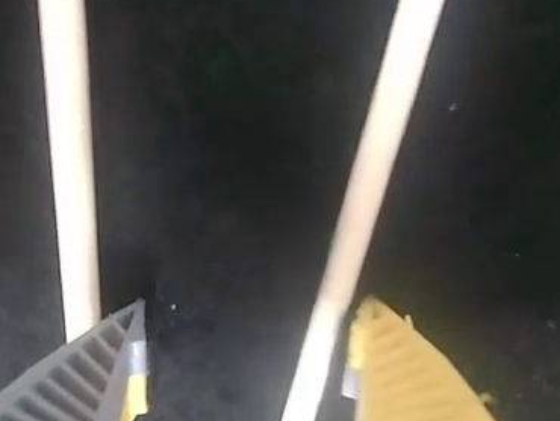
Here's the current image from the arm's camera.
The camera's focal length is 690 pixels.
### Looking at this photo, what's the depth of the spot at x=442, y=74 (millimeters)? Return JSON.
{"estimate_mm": 116}

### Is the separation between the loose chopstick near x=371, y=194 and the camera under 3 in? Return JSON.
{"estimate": false}

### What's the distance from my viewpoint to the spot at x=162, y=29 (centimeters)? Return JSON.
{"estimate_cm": 11.0}

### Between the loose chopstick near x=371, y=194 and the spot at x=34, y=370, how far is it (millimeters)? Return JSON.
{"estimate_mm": 65}

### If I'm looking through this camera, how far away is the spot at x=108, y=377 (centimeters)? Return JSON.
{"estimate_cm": 10.5}

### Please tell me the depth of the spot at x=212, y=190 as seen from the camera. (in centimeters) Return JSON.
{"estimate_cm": 12.3}

